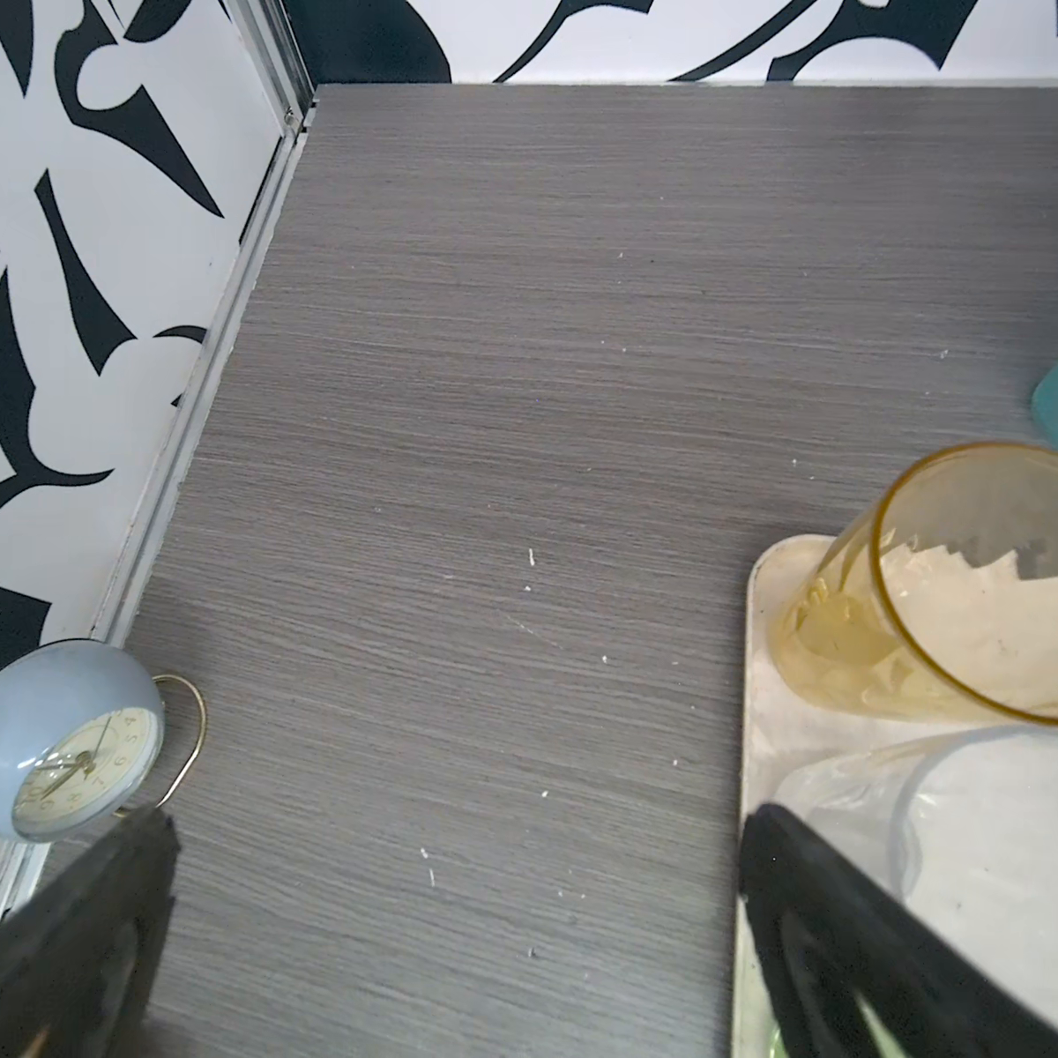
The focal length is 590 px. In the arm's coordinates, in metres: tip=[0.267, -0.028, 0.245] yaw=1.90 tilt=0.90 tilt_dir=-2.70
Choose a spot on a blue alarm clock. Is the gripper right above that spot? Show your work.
Blue alarm clock: pixel (61, 752)
Going straight down, the gripper lands at: (510, 808)
Offset right in the image ≈ -0.198 m
Offset up in the image ≈ 0.023 m
Image right, in the arm's axes = (cos(yaw), sin(yaw)) = (cos(1.90), sin(1.90)) = (-0.323, 0.946)
Image up, in the arm's axes = (-sin(yaw), cos(yaw)) = (-0.946, -0.323)
Move = offset right · image right + offset up · image up = -0.198 · (-0.323, 0.946) + 0.023 · (-0.946, -0.323) = (0.042, -0.195) m
New position = tip + move = (0.267, -0.028) + (0.042, -0.195) = (0.309, -0.223) m
Length of the move = √(0.042² + (-0.195)²) = 0.199 m
Lined up (within 0.02 m)? 0.199 ≥ 0.02, so no
